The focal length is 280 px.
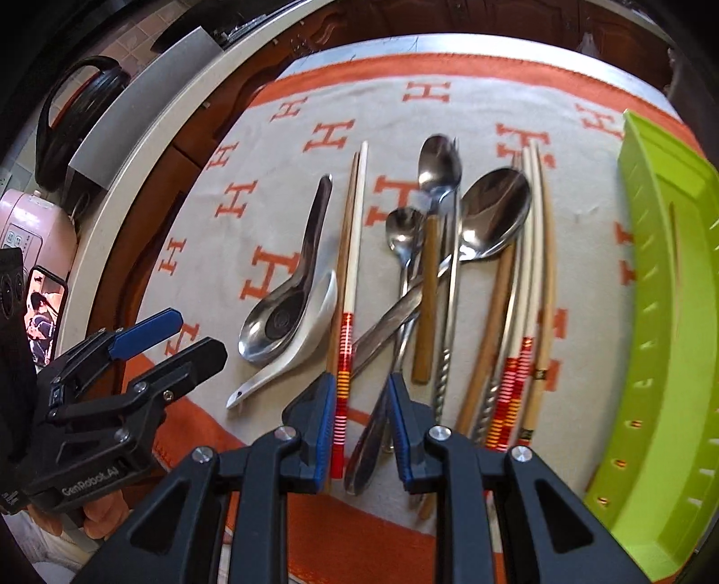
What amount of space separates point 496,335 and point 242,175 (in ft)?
0.929

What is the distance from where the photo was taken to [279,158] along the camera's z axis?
240 mm

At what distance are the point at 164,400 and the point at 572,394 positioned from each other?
0.196 m

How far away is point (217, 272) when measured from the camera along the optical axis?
22.2 cm

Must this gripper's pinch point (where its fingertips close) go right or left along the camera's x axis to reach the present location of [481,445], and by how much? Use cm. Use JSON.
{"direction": "right", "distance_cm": 5.9}

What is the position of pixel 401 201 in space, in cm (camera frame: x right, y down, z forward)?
(2.8, -7.4, 17.5)

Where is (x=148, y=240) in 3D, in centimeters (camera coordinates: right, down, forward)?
(-31.8, -10.4, 31.4)

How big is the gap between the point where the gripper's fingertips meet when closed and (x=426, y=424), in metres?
0.047

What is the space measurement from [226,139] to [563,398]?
47.0 cm

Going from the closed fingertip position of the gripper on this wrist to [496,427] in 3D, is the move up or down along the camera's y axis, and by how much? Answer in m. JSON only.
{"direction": "down", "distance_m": 0.022}

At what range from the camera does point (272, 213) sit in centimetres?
21.7

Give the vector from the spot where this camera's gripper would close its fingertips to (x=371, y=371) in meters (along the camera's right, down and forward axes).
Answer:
(0.005, -0.002, 0.022)

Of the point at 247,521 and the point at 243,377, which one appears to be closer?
the point at 247,521

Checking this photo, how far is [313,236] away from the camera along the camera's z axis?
163 millimetres

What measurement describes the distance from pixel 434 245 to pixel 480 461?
0.105 metres

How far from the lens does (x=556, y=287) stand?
0.414ft

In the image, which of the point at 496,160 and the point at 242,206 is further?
the point at 242,206

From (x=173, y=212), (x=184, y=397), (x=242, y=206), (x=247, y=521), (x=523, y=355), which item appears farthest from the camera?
(x=173, y=212)

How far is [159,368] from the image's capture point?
0.316ft

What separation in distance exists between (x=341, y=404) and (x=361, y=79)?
1.119ft

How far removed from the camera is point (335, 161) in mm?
209

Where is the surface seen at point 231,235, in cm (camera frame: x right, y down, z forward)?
(-11.9, -6.9, 22.9)

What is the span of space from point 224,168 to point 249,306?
8.28 inches

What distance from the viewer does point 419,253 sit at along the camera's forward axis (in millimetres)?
153

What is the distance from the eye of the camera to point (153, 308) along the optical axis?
25.6 centimetres

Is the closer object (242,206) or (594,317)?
(594,317)

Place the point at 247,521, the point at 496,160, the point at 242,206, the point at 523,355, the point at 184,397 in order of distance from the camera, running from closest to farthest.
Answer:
the point at 247,521 < the point at 523,355 < the point at 496,160 < the point at 184,397 < the point at 242,206
